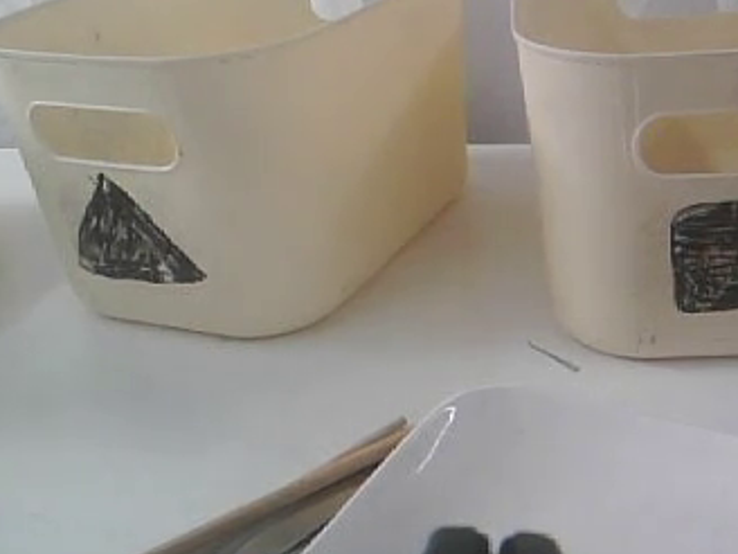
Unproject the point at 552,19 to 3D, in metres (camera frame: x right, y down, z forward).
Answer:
(0.090, -0.127, 0.542)

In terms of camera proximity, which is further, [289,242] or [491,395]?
[289,242]

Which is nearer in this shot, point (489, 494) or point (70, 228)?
point (489, 494)

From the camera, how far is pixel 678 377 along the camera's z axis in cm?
45.0

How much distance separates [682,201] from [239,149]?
183 millimetres

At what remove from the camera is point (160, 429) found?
480mm

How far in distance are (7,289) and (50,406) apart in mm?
142

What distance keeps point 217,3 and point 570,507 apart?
398 mm

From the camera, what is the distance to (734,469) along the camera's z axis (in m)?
0.37

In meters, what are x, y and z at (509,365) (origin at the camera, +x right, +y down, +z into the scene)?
(0.061, 0.039, 0.479)

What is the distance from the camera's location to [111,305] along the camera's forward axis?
0.56 m

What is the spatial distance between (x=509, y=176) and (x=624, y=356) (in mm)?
232

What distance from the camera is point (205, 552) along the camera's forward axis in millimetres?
392

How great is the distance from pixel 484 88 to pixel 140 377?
1.018 feet

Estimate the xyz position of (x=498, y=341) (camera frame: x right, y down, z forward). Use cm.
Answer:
(5.9, 2.9, 50.0)

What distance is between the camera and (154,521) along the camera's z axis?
421 mm

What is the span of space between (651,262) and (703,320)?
3.6cm

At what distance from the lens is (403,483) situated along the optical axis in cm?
38.6

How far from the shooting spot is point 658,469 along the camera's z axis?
0.38 meters

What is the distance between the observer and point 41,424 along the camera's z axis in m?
0.50

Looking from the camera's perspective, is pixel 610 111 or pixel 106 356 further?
pixel 106 356
